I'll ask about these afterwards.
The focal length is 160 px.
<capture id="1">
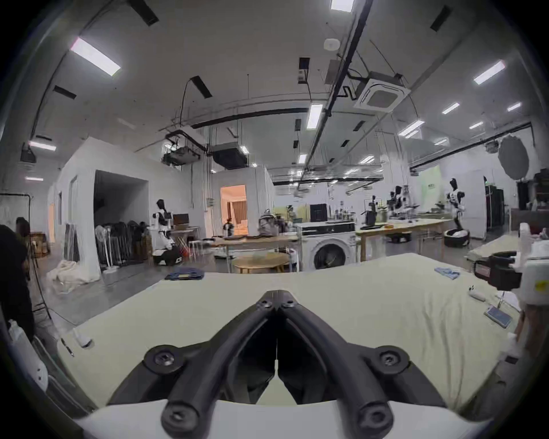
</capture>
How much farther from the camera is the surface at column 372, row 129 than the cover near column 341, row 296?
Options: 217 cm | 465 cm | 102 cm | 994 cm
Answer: 465 cm
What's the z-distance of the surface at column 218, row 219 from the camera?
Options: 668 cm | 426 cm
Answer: 668 cm
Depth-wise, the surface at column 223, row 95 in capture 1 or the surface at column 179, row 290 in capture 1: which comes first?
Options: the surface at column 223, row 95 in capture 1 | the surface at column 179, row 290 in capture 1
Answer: the surface at column 179, row 290 in capture 1
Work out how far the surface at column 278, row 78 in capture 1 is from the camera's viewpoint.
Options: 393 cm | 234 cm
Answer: 393 cm
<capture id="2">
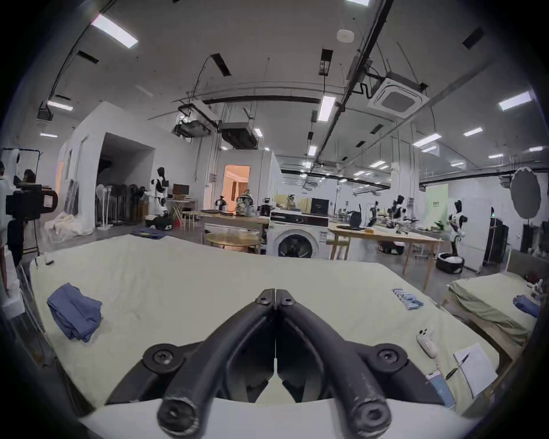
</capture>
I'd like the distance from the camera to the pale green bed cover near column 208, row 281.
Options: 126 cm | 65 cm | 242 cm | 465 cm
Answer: 65 cm
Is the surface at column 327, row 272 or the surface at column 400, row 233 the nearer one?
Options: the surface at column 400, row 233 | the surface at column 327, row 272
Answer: the surface at column 327, row 272
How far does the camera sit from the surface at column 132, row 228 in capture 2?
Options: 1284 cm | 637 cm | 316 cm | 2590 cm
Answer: 316 cm
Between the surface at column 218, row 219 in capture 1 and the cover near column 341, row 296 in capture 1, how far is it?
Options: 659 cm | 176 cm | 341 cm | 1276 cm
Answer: 659 cm
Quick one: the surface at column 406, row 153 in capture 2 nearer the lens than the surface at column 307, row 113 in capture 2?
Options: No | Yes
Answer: Yes
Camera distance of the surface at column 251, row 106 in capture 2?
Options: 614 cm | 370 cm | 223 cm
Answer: 614 cm
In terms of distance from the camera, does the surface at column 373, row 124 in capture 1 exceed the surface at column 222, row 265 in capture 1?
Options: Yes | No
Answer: Yes
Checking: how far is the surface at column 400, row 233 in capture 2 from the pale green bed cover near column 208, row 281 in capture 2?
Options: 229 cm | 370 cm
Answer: 229 cm
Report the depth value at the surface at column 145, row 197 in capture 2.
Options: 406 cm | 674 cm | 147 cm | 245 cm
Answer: 406 cm
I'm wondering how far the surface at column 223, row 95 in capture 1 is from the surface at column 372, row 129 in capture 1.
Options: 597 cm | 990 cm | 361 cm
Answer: 597 cm
